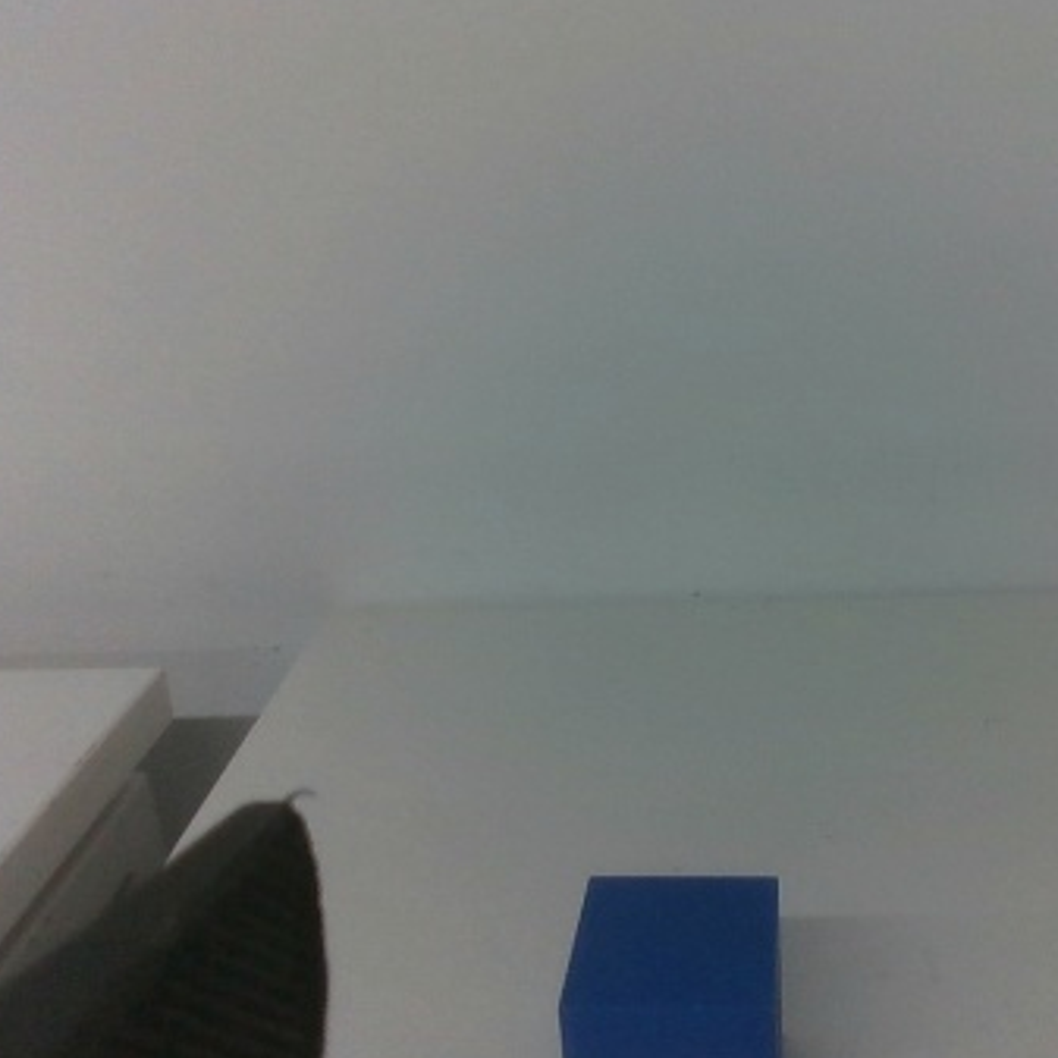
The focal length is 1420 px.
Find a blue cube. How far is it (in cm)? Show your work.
Position in the image: (676, 968)
Endpoints: (566, 984), (780, 984)
Apparent size = 780 − 566 = 214 px
Actual size ≈ 5.2 cm
Depth = focal length × actual size ÷ apparent size = 1420 × 5.2 ÷ 214 = 34.5 cm
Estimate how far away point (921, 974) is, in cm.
41.5
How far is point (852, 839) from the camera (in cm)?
47.8
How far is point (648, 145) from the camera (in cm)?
58.5
